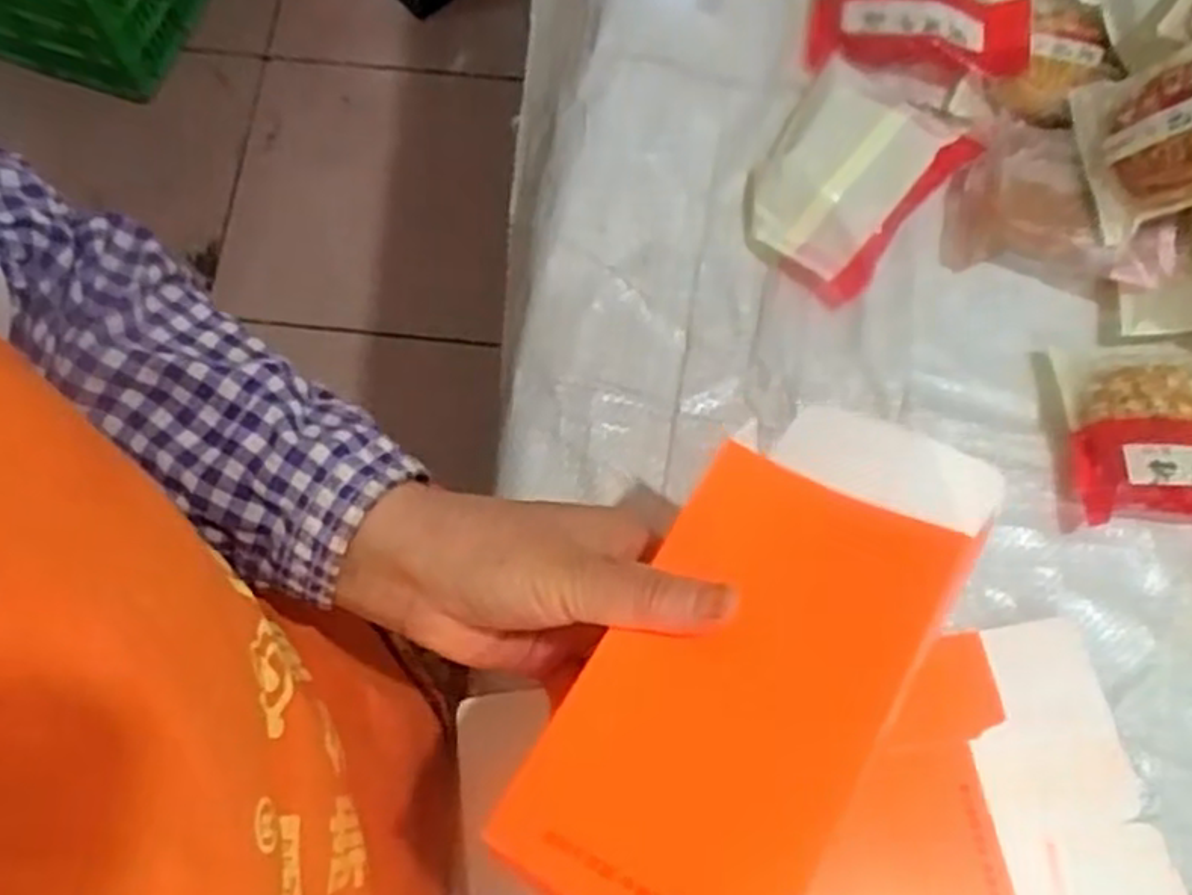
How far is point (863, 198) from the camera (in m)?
0.51
